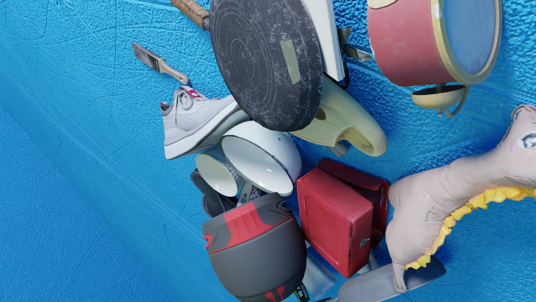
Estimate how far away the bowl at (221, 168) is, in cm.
81.6
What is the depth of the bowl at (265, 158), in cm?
66.5
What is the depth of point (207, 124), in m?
0.67
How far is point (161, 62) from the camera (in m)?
0.76
